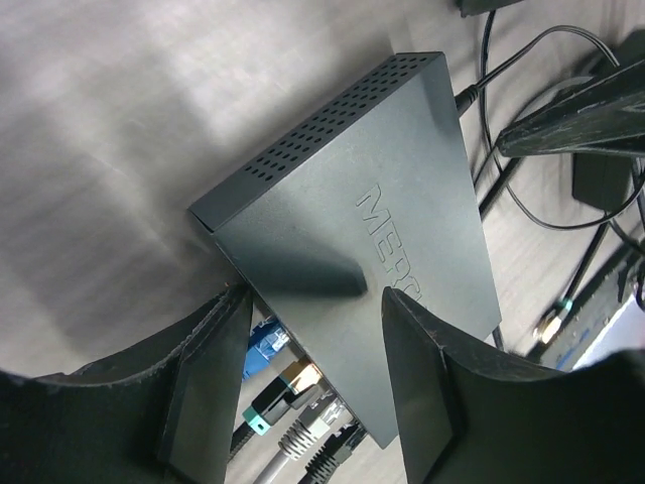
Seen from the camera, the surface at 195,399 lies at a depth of 85 mm.
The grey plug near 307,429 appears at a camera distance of 169 mm.
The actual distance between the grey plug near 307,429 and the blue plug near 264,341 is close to 54 mm.
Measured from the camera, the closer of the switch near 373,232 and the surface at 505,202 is the switch near 373,232.
